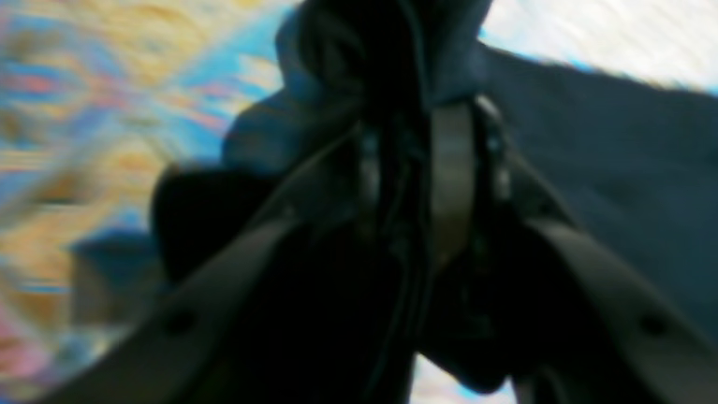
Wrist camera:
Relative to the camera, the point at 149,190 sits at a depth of 23 cm.
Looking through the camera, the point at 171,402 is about 6 cm away.
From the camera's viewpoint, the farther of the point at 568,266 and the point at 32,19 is the point at 32,19.
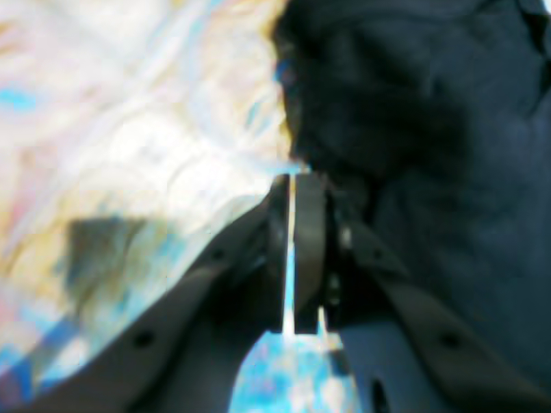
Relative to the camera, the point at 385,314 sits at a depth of 7 cm.
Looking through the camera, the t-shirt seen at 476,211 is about 19 cm away.
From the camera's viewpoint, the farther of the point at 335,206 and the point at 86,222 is the point at 86,222.
